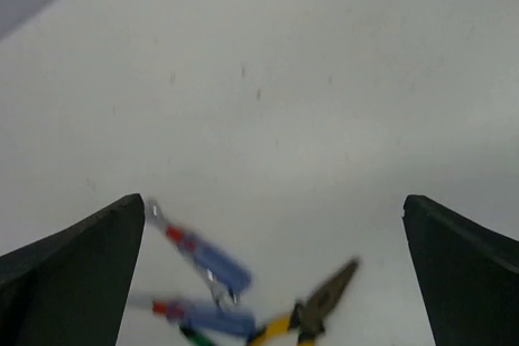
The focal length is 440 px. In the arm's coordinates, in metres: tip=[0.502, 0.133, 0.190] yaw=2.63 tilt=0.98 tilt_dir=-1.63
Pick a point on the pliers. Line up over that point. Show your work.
Pliers: at (307, 317)
Where the gripper would land: (426, 168)
Error right in the picture ≈ -0.094 m
Error up in the picture ≈ -0.124 m
Picture right, in the arm's axes = (cos(yaw), sin(yaw)) = (cos(2.63), sin(2.63)) = (-0.872, 0.490)
Picture up, in the arm's axes = (-sin(yaw), cos(yaw)) = (-0.490, -0.872)
Move = error right × picture right + error up × picture up = -0.094 × (-0.872, 0.490) + (-0.124) × (-0.490, -0.872) = (0.143, 0.062) m
New position = tip + move = (0.502, 0.133) + (0.143, 0.062) = (0.645, 0.195) m
Distance to move = √(0.143² + 0.062²) = 0.156 m
Already lined up (within 0.02 m)? 0.156 ≥ 0.02, so no
